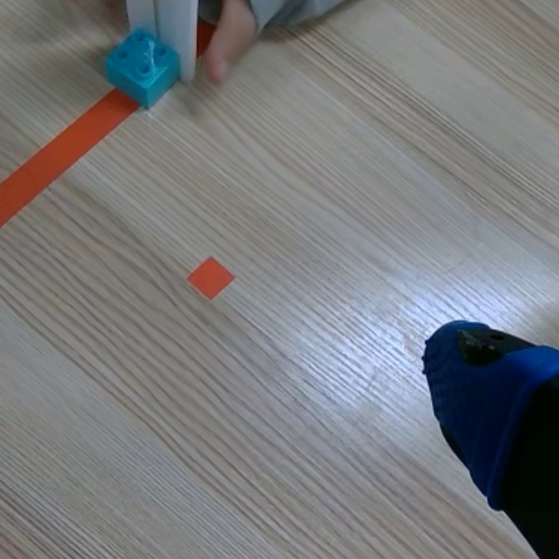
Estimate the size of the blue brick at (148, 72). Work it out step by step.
Actual size ≈ 3.7 cm
Edges: (115, 48), (168, 86)
Size in the image = √((168 - 115)² + (86 - 48)²) = 65 px
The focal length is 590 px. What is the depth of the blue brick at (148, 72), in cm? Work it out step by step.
Depth = focal length · actual size / size in the image = 590 · 3.7 / 65 = 33.6 cm
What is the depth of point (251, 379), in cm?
32.3
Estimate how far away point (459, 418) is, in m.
0.11
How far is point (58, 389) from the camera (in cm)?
30.6
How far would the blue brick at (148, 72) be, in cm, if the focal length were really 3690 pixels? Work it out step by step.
Depth = focal length · actual size / size in the image = 3690 · 3.7 / 65 = 210.0 cm
